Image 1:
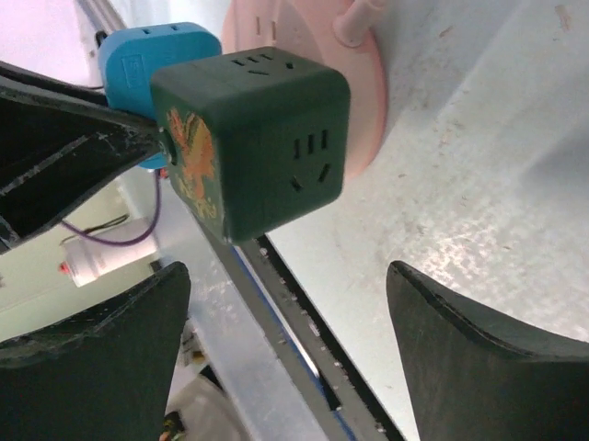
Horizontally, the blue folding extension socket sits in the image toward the left.
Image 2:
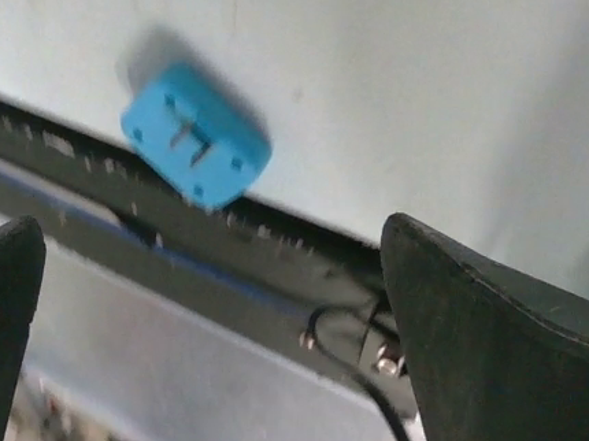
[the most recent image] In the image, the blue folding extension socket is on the left.
